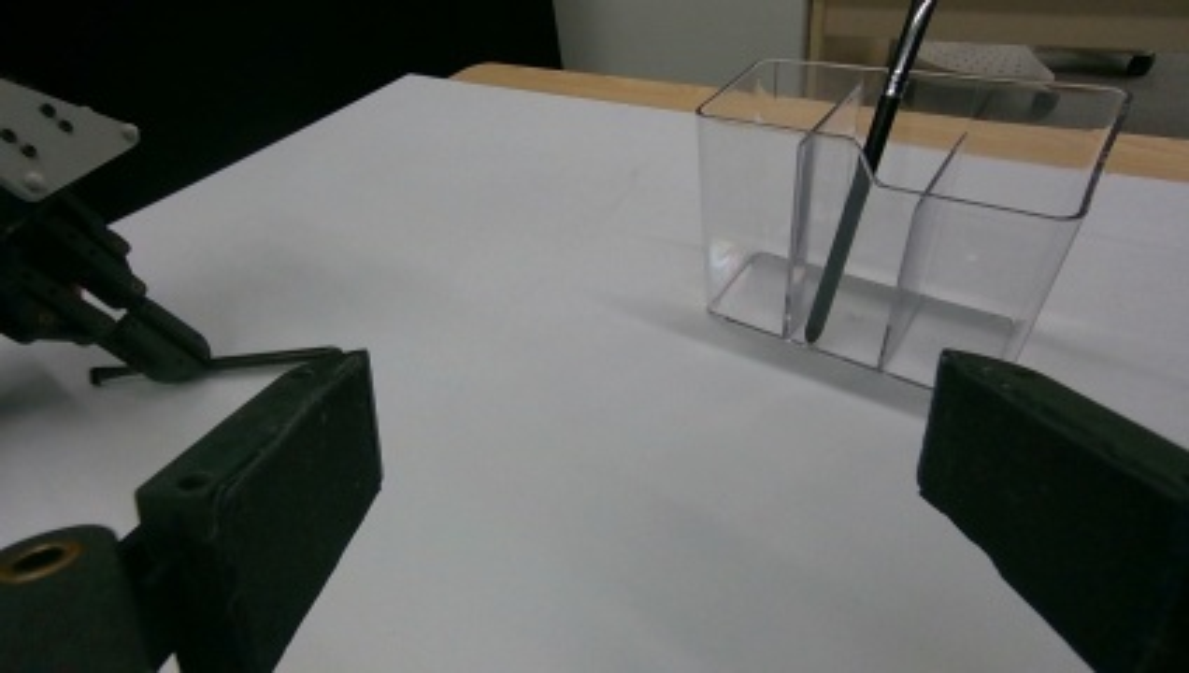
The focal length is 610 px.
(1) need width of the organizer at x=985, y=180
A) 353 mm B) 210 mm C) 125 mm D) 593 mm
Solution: C
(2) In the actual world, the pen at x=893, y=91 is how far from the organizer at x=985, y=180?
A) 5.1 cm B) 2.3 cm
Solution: A
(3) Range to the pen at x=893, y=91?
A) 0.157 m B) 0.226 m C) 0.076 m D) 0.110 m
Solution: B
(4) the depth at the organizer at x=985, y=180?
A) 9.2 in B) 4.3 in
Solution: A
